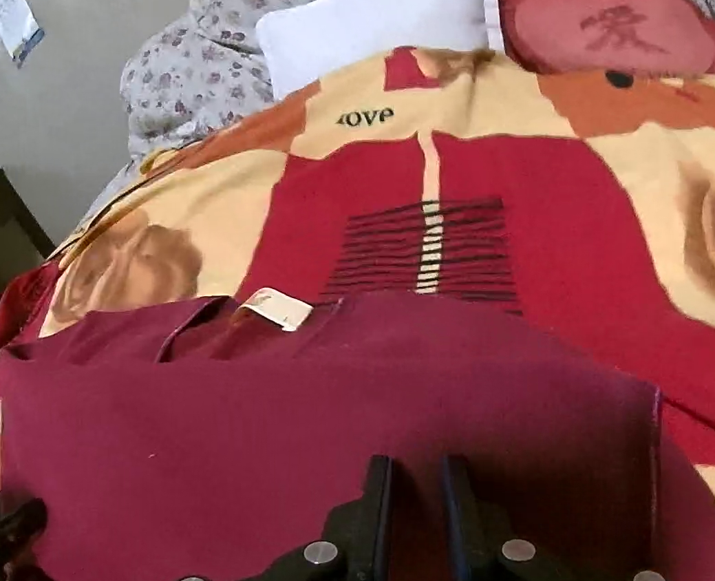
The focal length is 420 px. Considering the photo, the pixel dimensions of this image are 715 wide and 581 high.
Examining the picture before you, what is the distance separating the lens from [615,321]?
17.4 centimetres

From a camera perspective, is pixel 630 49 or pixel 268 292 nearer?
pixel 268 292

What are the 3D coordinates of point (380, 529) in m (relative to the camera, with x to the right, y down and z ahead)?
(0.004, 0.051, 0.081)

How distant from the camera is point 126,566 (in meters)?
0.117

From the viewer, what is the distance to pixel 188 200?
350mm

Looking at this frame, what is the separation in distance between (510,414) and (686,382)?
2.96 inches

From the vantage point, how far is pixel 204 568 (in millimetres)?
112

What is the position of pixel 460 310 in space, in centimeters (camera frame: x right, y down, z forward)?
(3.9, 0.7, 15.8)

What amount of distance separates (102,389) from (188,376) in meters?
0.054

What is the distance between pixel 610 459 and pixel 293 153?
0.346 metres

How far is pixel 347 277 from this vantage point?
0.271m

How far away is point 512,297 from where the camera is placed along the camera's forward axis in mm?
211

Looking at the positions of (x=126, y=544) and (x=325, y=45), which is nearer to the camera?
(x=126, y=544)

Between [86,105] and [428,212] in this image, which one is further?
[86,105]

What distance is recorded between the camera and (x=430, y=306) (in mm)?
165

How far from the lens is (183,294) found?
0.981 ft

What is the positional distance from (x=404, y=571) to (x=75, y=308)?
35.8 cm

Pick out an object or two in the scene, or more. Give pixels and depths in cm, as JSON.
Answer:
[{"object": "cloth", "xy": [269, 425], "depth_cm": 13.6}, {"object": "white label", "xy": [276, 308], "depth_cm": 20.8}]
